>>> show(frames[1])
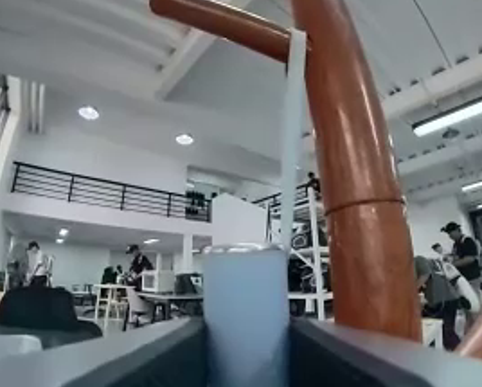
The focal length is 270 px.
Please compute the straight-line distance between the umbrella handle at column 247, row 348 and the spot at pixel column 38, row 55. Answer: 2.59m
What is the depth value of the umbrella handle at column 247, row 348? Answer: 0.08m
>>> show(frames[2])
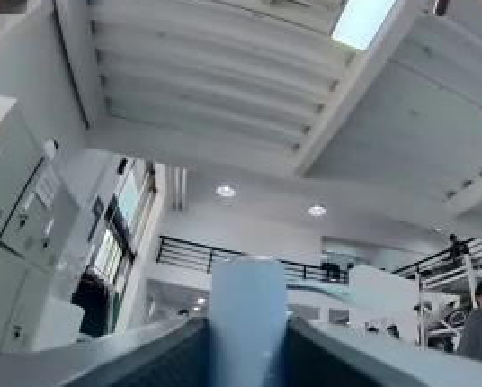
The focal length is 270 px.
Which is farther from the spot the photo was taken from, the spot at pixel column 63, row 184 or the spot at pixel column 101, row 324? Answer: the spot at pixel column 101, row 324
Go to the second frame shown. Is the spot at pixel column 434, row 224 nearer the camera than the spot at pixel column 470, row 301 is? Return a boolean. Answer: false
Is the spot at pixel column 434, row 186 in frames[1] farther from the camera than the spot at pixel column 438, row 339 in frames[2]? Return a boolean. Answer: true
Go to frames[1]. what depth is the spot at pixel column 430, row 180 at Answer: 4.23m
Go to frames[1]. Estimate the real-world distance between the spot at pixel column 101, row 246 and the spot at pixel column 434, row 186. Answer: 6.79m
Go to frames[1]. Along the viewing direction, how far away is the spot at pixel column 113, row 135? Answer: 5.43m
